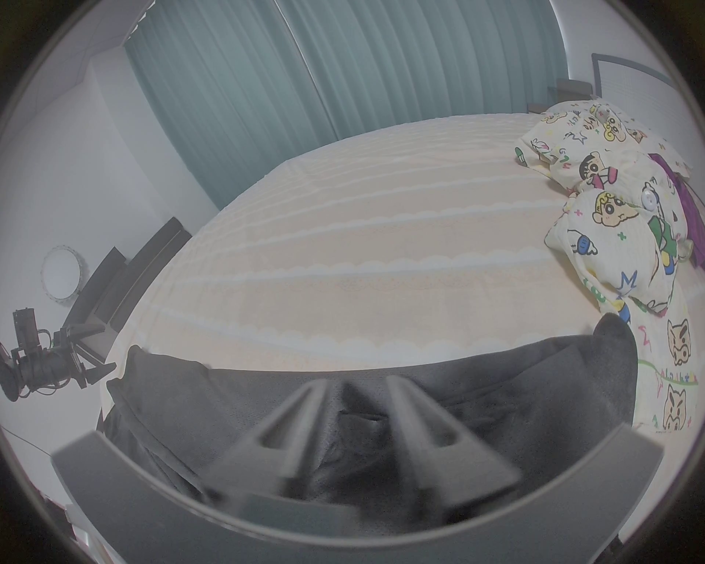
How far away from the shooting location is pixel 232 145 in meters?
1.331

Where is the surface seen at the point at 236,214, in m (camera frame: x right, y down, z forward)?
(-0.370, -0.216, 0.530)

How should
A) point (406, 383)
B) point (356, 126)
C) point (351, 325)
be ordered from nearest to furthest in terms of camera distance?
point (406, 383), point (351, 325), point (356, 126)

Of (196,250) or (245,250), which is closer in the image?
(245,250)

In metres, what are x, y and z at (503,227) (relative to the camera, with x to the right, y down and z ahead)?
(0.146, -0.053, 0.150)

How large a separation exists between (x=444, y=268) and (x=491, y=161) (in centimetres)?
26.7

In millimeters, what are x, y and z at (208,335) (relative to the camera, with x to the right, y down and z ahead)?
(-171, 63, 189)

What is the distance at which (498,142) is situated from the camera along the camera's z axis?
293 mm

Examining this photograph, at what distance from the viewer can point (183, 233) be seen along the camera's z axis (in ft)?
5.142

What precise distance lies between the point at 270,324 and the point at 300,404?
0.120 meters

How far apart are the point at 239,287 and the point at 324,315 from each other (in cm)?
14.5

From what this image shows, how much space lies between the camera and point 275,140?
49.86 inches

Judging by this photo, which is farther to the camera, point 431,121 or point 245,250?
point 431,121

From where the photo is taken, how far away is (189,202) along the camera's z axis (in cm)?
160.4

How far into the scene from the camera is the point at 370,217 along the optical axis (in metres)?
0.228

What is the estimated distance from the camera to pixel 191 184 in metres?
1.585

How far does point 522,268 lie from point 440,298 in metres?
0.074

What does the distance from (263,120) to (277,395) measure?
183.1cm

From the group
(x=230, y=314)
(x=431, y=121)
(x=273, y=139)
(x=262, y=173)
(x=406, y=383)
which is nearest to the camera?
(x=406, y=383)

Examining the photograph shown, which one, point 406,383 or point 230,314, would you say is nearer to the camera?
point 406,383

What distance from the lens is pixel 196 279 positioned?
0.309 meters

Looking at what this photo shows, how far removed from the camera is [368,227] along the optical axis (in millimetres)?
216

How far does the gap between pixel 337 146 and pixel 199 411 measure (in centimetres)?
99.0
